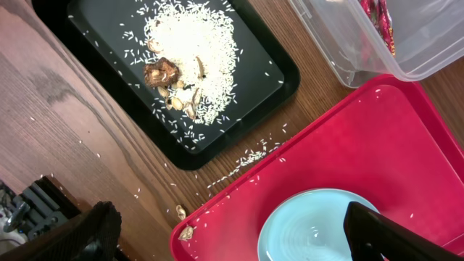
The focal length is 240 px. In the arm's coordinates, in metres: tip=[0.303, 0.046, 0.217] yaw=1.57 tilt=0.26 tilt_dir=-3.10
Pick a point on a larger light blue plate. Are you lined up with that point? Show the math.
Larger light blue plate: at (301, 235)
Spot straight below the gripper: (233, 122)
Gap right in the image ~ 0.103 m
Gap up in the image ~ -0.171 m
Image right, in the arm's axes = (cos(yaw), sin(yaw)) = (cos(1.57), sin(1.57)) = (0.001, 1.000)
Image up, in the arm's axes = (-sin(yaw), cos(yaw)) = (-1.000, 0.001)
Move = gap right * image right + gap up * image up = 0.103 * (0.001, 1.000) + (-0.171) * (-1.000, 0.001) = (0.171, 0.103) m
Goal = tip + move = (0.303, 0.046) + (0.171, 0.103) = (0.474, 0.149) m
Length of the move = sqrt(0.171**2 + 0.103**2) = 0.200 m
Lined up (within 0.02 m)? 0.200 >= 0.02, so no
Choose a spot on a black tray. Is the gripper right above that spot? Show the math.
Black tray: at (83, 21)
Spot straight below the gripper: (233, 122)
Gap right in the image ~ -0.191 m
Gap up in the image ~ 0.128 m
Image right, in the arm's axes = (cos(yaw), sin(yaw)) = (cos(1.57), sin(1.57)) = (0.001, 1.000)
Image up, in the arm's axes = (-sin(yaw), cos(yaw)) = (-1.000, 0.001)
Move = gap right * image right + gap up * image up = -0.191 * (0.001, 1.000) + 0.128 * (-1.000, 0.001) = (-0.128, -0.191) m
Goal = tip + move = (0.303, 0.046) + (-0.128, -0.191) = (0.175, -0.145) m
Length of the move = sqrt((-0.128)**2 + (-0.191)**2) = 0.230 m
Lined up (within 0.02 m)? 0.230 >= 0.02, so no
